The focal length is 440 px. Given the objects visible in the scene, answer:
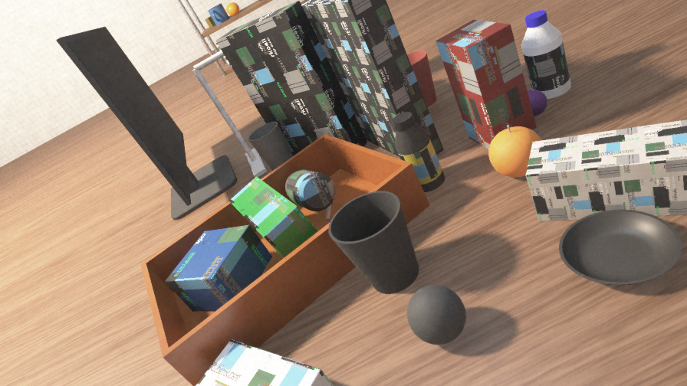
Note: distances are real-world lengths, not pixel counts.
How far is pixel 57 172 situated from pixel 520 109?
7.244ft

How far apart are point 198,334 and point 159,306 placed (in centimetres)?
11.7

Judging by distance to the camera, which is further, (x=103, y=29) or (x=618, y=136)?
(x=103, y=29)

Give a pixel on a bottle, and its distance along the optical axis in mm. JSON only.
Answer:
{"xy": [545, 56], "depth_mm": 670}

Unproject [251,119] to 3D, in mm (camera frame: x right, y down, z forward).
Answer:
(-287, -227, 1370)

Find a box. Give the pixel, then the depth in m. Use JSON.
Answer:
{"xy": [290, 78], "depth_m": 0.792}

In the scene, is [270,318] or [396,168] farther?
[396,168]

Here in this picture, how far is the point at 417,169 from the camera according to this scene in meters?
0.633

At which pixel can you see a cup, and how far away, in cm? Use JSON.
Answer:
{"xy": [271, 145], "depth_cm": 85.2}

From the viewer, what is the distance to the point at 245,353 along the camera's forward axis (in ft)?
1.612

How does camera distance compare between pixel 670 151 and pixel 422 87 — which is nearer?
pixel 670 151

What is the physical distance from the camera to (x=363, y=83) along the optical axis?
2.330 feet

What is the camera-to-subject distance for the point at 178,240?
719 mm

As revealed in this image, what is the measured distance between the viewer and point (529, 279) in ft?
1.483

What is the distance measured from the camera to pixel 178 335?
1.894ft

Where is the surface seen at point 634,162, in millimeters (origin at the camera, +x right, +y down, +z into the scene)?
(277, -29, 420)

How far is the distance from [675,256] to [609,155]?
0.112 metres

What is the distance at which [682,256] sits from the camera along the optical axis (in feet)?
1.313

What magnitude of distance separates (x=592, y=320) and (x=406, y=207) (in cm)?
27.0

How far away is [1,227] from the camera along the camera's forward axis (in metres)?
1.709
